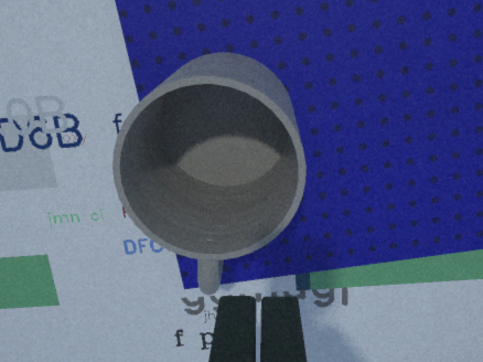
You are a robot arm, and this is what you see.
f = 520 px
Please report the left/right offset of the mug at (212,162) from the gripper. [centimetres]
2.8 cm left

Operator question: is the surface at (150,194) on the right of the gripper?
nope

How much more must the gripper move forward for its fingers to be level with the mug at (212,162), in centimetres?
19.3 cm

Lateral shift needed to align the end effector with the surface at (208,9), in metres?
0.028 m left

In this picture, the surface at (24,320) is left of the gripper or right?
left

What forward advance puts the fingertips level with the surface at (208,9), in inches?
7.5 in

